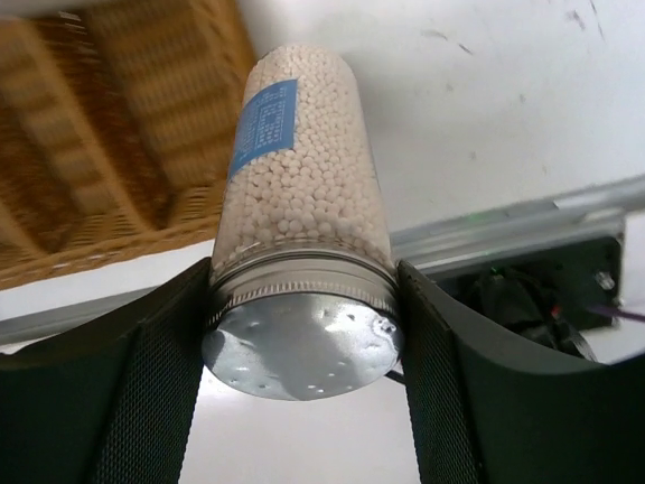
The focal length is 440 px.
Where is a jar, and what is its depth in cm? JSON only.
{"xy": [304, 315], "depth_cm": 10.6}
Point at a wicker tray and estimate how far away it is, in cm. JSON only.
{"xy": [102, 109], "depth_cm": 27.1}
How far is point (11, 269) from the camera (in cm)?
31.4
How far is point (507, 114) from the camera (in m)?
0.31
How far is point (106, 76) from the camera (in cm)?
28.2
